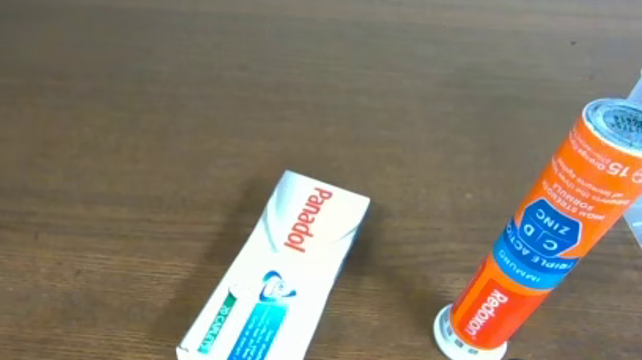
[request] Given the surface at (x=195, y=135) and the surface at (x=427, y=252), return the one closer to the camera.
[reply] the surface at (x=427, y=252)
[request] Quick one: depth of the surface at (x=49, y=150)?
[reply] 31.7 cm
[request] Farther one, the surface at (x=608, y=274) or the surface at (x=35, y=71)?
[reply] the surface at (x=35, y=71)
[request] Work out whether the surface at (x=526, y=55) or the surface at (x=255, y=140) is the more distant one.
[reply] the surface at (x=526, y=55)
